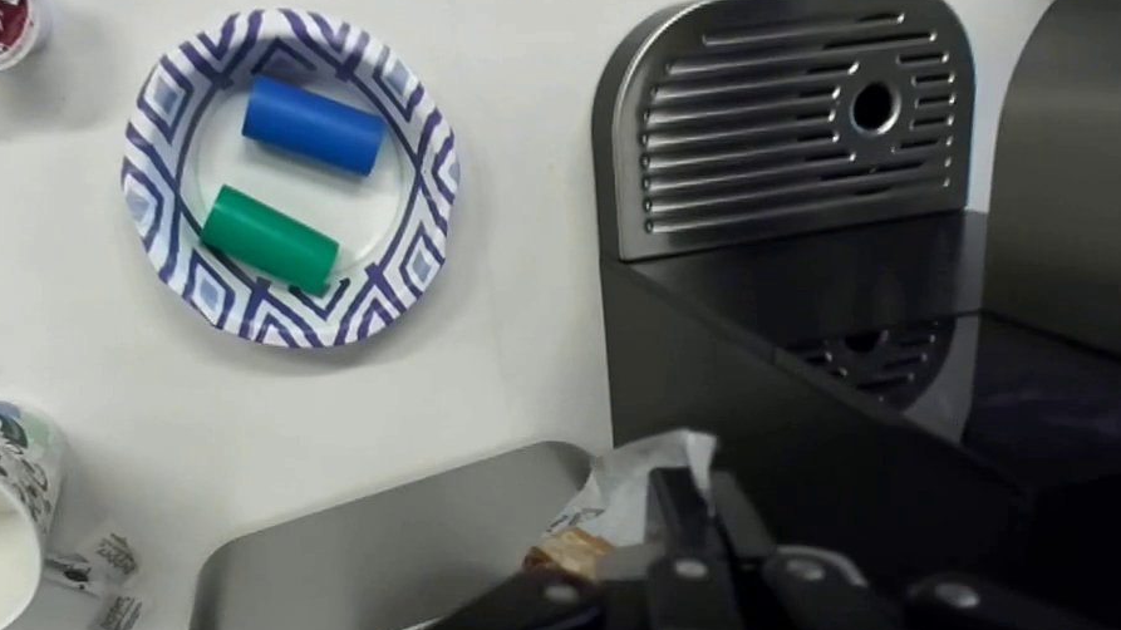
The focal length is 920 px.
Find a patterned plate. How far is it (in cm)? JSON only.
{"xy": [279, 42], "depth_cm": 40.5}
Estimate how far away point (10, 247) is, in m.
0.436
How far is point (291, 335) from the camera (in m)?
0.447
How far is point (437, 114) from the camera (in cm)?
42.5
